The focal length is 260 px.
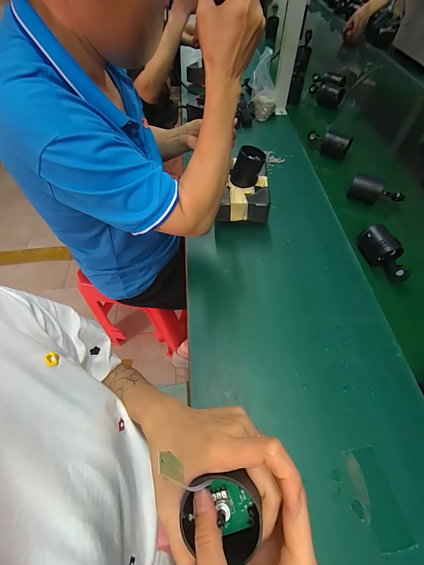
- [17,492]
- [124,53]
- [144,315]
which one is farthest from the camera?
[144,315]

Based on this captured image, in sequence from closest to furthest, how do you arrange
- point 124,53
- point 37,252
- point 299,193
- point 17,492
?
point 17,492, point 124,53, point 299,193, point 37,252

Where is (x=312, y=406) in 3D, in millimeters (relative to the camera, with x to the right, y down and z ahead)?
(149, 184, 381)

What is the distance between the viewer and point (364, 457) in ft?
1.14

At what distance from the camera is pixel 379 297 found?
1.05 m

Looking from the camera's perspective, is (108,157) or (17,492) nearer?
(17,492)

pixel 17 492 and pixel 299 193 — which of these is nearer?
pixel 17 492

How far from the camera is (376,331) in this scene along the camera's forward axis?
17.46 inches

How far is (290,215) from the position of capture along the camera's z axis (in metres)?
0.60

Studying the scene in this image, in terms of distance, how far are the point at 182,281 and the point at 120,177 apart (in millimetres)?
353

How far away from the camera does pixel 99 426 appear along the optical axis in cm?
23.6

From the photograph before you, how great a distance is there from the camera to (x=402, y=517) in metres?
0.31

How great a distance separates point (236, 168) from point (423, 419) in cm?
53.0

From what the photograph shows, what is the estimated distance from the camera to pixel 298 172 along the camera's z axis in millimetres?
694

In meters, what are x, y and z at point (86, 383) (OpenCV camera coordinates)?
(-0.125, 0.100, 0.255)

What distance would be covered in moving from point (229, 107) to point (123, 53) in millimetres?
327

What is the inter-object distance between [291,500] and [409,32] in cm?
179.1

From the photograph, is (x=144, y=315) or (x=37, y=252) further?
(x=37, y=252)

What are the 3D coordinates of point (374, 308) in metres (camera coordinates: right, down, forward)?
(0.299, 0.049, 0.475)

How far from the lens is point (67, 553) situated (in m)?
0.18

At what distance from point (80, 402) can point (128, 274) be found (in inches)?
17.40

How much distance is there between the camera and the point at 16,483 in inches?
6.74

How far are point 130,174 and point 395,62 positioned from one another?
1632 millimetres
